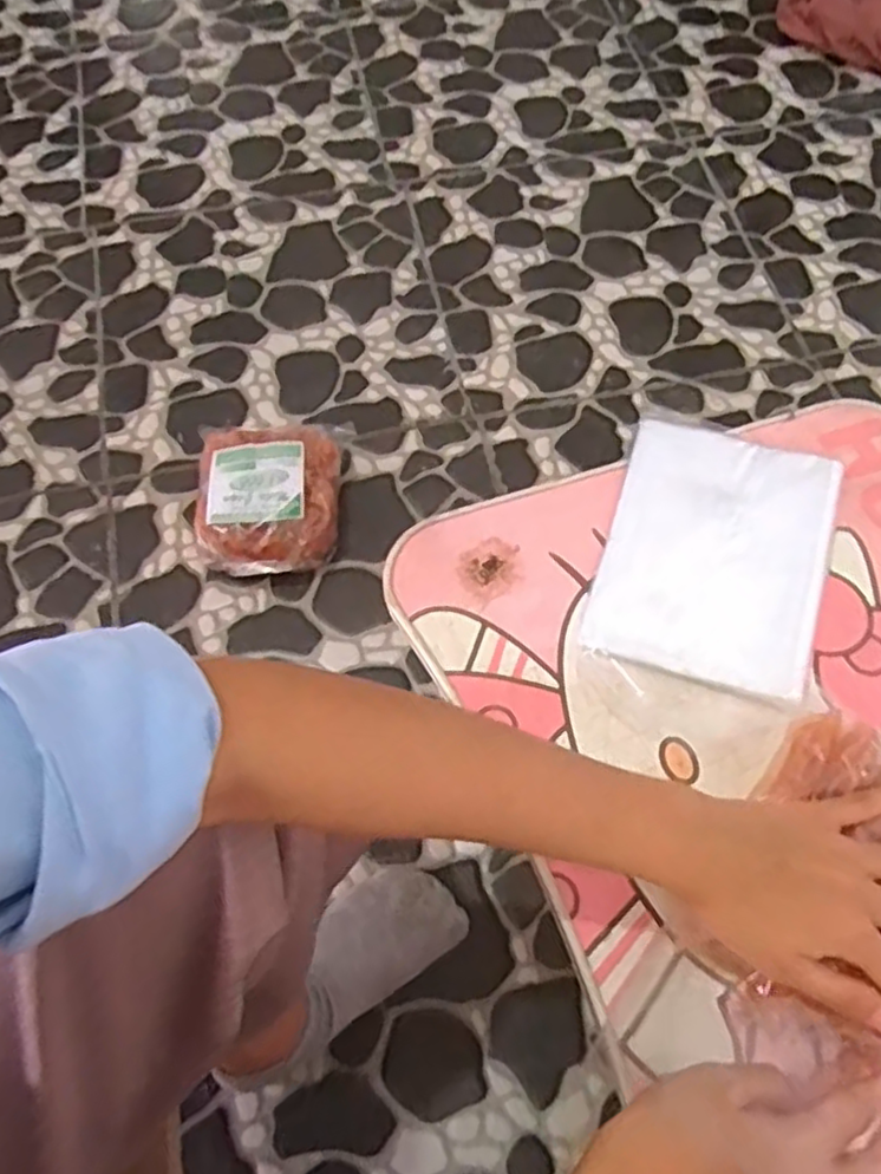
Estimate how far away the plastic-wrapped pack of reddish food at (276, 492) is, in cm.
81.5
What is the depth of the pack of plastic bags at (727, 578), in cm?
51.1
